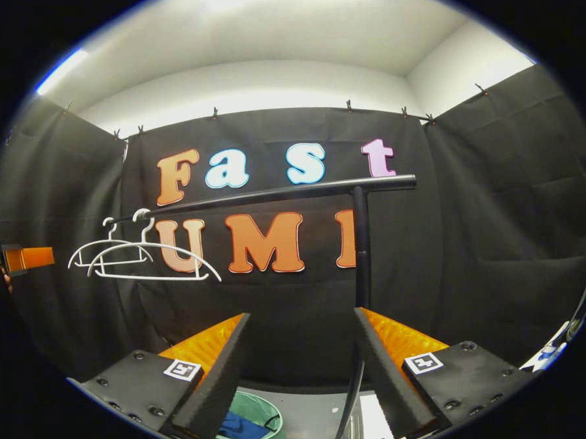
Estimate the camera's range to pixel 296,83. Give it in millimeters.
about 1121 millimeters
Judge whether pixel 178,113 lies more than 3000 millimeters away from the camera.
no
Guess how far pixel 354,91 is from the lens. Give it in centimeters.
about 113.9 centimeters
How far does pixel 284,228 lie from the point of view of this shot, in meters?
about 0.992 meters
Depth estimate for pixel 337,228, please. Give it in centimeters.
about 97.9 centimeters
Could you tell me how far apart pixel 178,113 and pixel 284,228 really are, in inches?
about 42.7 inches
